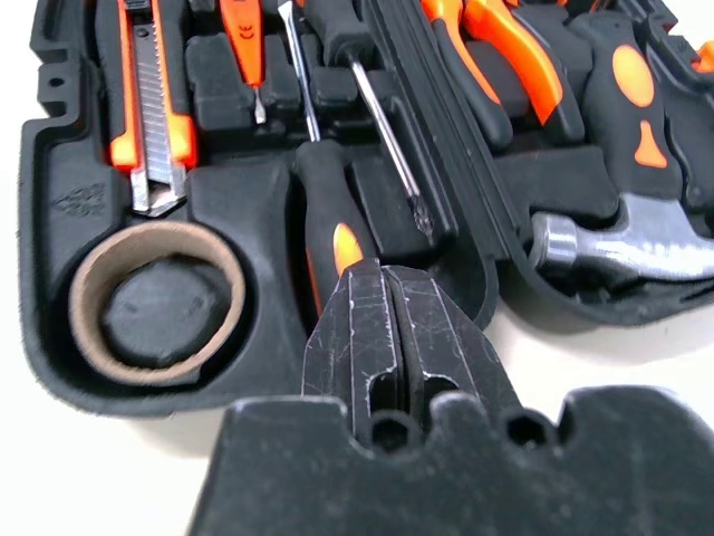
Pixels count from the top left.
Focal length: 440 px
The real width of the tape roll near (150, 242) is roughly 4.9 centimetres.
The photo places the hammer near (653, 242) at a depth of 16.1 centimetres.
